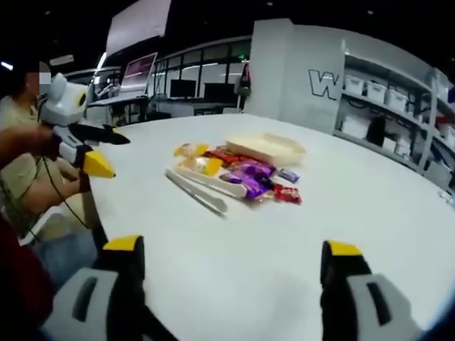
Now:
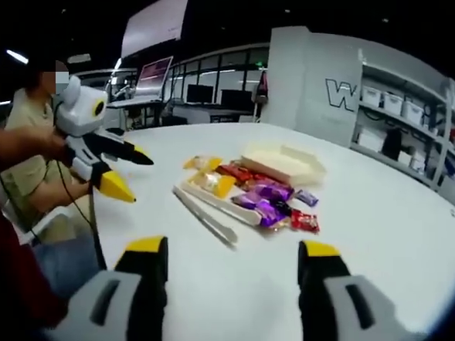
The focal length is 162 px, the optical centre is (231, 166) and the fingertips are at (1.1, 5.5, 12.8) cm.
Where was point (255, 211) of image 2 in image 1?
[241, 185]
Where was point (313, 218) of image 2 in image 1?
[294, 191]
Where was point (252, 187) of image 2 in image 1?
[238, 167]
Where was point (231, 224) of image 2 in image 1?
[220, 196]
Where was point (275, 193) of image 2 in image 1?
[258, 171]
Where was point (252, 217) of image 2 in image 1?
[239, 191]
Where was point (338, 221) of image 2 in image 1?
[320, 195]
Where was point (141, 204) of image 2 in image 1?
[136, 187]
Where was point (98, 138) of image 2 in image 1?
[82, 127]
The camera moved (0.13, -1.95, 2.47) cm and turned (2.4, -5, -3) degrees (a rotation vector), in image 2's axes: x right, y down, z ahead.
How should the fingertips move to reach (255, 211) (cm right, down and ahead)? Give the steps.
In image 1: (241, 185)
Lens distortion: too large to triangulate
Estimated depth ≈ 18.8 cm
Right of the camera ≈ 2.9 cm
Down from the camera ≈ 5.5 cm
Offset = (right, down, depth) - fingertips = (2.9, 5.5, 18.8) - (1.1, 5.5, 12.8) = (1.8, 0.0, 6.0) cm
Between the fingers? no
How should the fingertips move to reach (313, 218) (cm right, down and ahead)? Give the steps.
In image 1: (294, 191)
Lens distortion: too large to triangulate
Estimated depth ≈ 19.0 cm
Right of the camera ≈ 11.0 cm
Down from the camera ≈ 7.1 cm
Offset = (right, down, depth) - fingertips = (11.0, 7.1, 19.0) - (1.1, 5.5, 12.8) = (9.9, 1.6, 6.2) cm
Between the fingers? no
